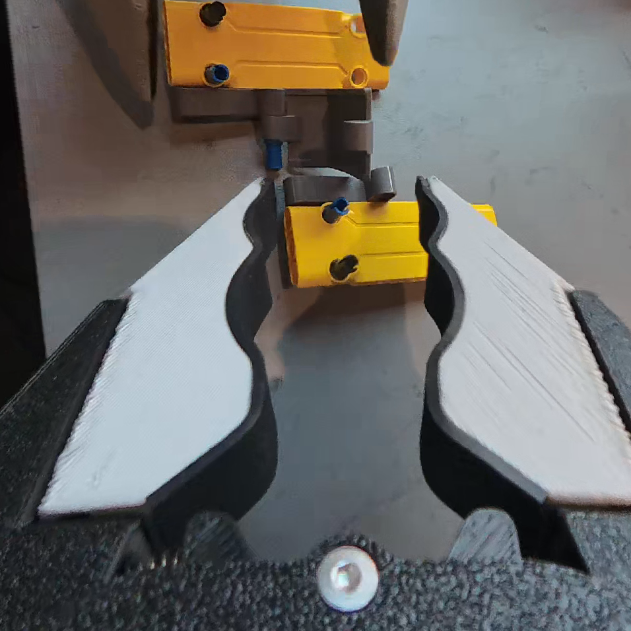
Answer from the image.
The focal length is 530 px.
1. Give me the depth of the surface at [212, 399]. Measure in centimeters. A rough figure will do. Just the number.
8
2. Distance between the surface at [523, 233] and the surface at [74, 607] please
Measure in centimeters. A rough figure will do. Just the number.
17
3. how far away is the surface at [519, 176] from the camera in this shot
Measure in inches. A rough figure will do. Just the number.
7
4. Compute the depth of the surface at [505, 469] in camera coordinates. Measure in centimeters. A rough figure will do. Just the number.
7
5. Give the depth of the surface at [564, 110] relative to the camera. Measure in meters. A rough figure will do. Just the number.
0.19
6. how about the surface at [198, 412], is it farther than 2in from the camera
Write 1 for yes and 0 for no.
1
